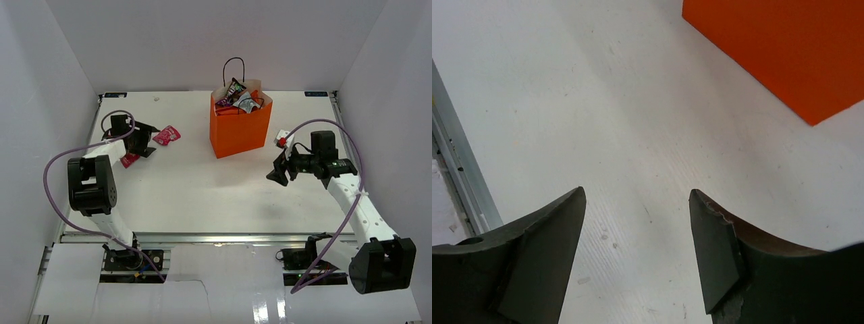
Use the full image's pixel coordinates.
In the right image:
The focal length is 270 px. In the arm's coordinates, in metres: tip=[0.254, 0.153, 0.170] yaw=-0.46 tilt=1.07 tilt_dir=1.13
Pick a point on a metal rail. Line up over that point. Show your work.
Metal rail: pixel (459, 176)
Spot straight below the gripper: (646, 204)
Gap right in the picture ~ -0.231 m
Gap up in the picture ~ 0.033 m
Picture right, in the arm's axes = (cos(yaw), sin(yaw)) = (cos(-0.46), sin(-0.46)) = (0.896, -0.444)
Picture up, in the arm's axes = (-sin(yaw), cos(yaw)) = (0.444, 0.896)
Move = gap right * picture right + gap up * picture up = -0.231 * (0.896, -0.444) + 0.033 * (0.444, 0.896) = (-0.192, 0.132) m
Target = tip + move = (0.254, 0.153) + (-0.192, 0.132) = (0.062, 0.285) m
Distance to move = sqrt((-0.192)**2 + 0.132**2) = 0.233 m
Lined up before moving (within 0.02 m)? 0.233 >= 0.02, so no
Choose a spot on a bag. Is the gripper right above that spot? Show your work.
Bag: pixel (783, 47)
Spot straight below the gripper: (646, 204)
Gap right in the picture ~ 0.133 m
Gap up in the picture ~ 0.150 m
Picture right, in the arm's axes = (cos(yaw), sin(yaw)) = (cos(-0.46), sin(-0.46)) = (0.896, -0.444)
Picture up, in the arm's axes = (-sin(yaw), cos(yaw)) = (0.444, 0.896)
Move = gap right * picture right + gap up * picture up = 0.133 * (0.896, -0.444) + 0.150 * (0.444, 0.896) = (0.186, 0.075) m
Target = tip + move = (0.254, 0.153) + (0.186, 0.075) = (0.440, 0.228) m
Distance to move = sqrt(0.186**2 + 0.075**2) = 0.201 m
Lined up (within 0.02 m)? 0.201 >= 0.02, so no
